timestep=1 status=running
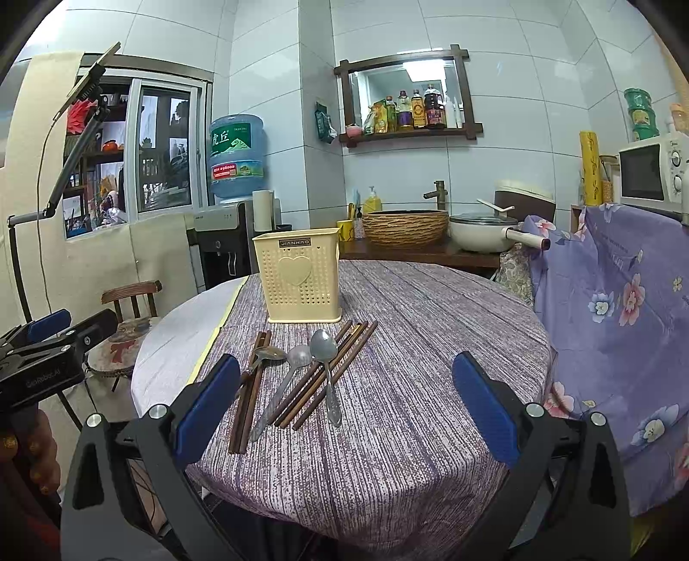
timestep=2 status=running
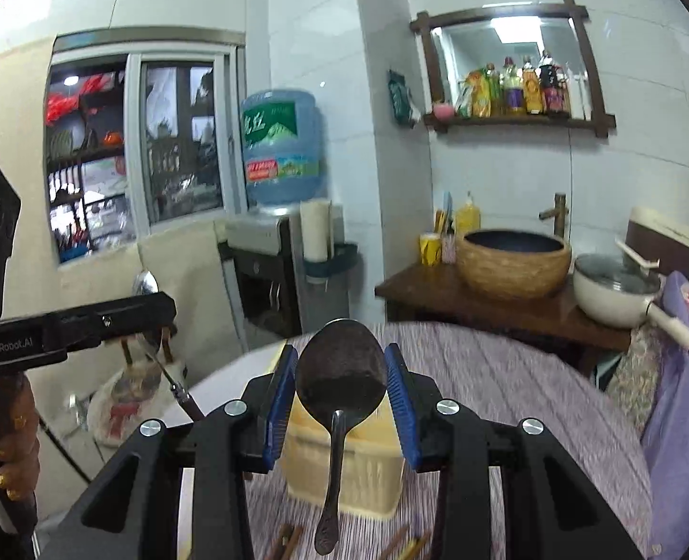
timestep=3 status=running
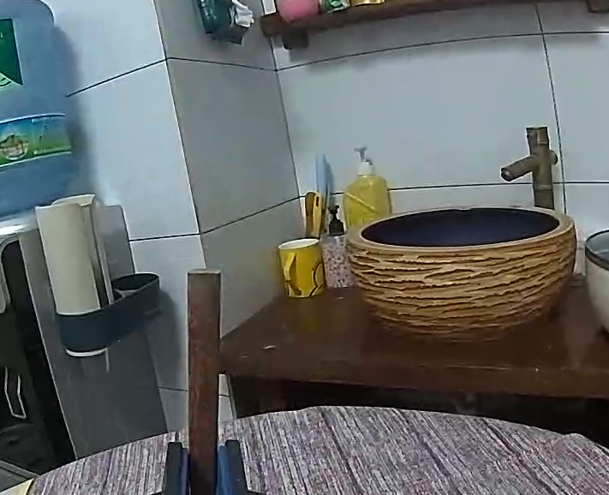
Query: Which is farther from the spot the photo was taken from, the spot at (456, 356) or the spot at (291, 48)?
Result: the spot at (291, 48)
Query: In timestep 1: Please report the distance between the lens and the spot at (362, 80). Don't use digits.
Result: one hundred twenty-two centimetres
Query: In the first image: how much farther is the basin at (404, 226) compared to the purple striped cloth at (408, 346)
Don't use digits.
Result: sixty-one centimetres
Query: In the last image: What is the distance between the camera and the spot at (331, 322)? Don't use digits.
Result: eighty-nine centimetres
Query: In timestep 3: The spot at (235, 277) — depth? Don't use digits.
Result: ninety-five centimetres
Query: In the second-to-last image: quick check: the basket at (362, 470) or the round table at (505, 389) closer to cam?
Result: the basket
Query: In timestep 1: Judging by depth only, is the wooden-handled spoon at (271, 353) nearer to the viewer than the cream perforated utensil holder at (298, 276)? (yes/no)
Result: yes
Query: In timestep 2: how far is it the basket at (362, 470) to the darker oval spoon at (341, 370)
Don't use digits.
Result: sixteen centimetres
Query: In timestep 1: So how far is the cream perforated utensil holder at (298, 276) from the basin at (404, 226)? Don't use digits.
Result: sixty-five centimetres
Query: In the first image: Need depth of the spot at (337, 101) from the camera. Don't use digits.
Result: one hundred thirty centimetres
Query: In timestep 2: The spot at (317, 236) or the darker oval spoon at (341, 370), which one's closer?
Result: the darker oval spoon at (341, 370)
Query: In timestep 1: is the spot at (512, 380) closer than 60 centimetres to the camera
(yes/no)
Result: yes
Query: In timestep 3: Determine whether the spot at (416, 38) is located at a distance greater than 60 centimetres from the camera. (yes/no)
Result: yes
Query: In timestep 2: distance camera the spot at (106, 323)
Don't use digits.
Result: ten centimetres
